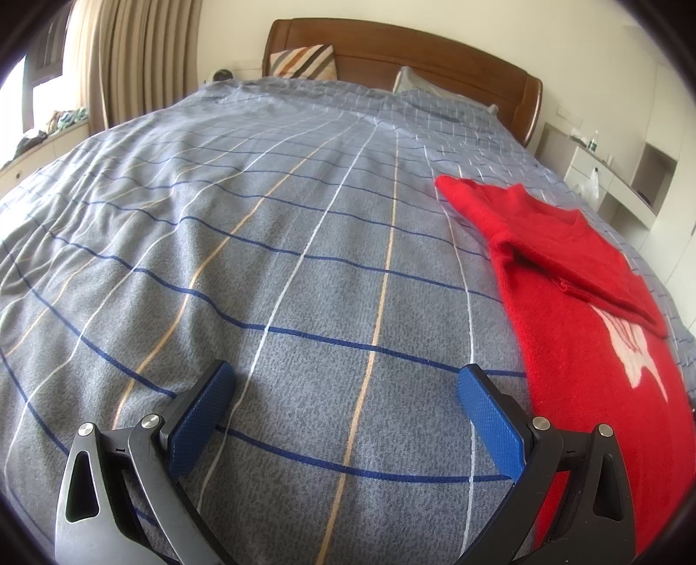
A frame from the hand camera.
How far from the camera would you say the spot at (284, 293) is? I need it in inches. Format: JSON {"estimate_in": 5}
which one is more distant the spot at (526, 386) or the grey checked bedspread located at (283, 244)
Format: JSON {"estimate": "grey checked bedspread located at (283, 244)"}
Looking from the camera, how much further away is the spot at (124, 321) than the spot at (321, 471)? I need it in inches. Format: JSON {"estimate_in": 1}
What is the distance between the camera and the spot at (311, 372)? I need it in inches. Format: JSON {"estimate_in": 4}
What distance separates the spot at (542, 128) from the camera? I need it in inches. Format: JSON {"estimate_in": 50}
